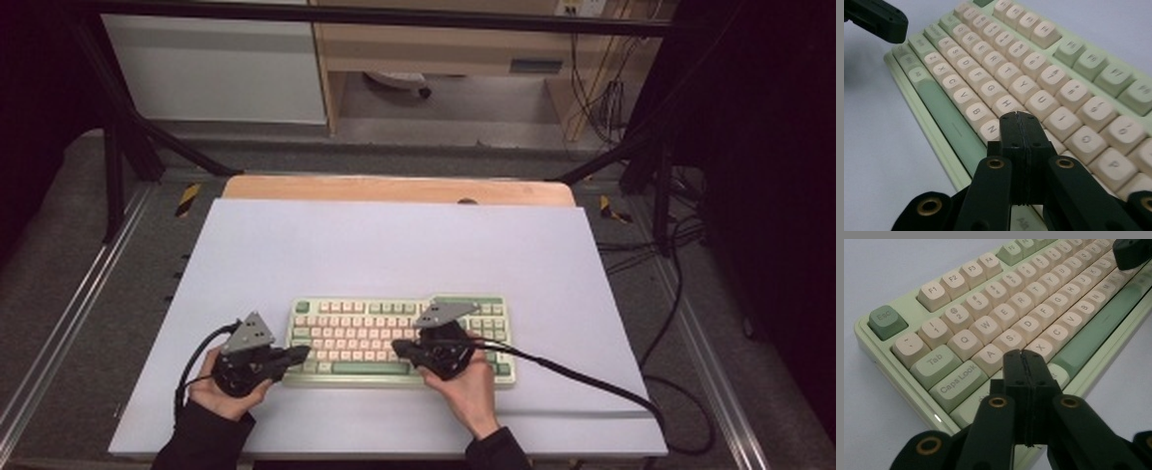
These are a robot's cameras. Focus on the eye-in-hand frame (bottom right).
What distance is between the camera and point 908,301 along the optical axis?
0.159 metres

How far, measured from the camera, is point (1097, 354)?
0.500 feet

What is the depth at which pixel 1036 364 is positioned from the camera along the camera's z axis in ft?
0.283

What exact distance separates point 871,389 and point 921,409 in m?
0.052

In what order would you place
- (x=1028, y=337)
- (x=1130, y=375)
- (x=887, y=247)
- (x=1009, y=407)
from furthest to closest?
(x=887, y=247) → (x=1130, y=375) → (x=1028, y=337) → (x=1009, y=407)

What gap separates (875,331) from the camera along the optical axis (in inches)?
5.53

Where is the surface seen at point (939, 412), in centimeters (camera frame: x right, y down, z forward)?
(-3.3, 3.2, 12.0)

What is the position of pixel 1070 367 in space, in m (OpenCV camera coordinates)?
(0.047, 0.009, 0.140)

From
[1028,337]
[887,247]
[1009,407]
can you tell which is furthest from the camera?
[887,247]

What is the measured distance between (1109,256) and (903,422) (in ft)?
0.772

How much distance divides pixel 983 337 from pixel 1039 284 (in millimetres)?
71

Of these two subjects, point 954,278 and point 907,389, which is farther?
point 954,278

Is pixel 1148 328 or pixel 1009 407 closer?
pixel 1009 407

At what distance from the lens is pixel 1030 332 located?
5.94 inches

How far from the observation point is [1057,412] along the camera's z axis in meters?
0.063

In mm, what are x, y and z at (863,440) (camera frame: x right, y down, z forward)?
(-83, 53, 131)

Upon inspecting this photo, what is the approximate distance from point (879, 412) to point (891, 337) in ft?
0.164

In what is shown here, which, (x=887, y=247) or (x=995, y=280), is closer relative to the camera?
(x=995, y=280)

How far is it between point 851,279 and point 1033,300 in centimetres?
17.9

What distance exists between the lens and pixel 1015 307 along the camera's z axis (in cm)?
16.4

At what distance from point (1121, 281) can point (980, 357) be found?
151 millimetres

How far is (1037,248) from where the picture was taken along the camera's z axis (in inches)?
8.23

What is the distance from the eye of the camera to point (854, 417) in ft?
0.454
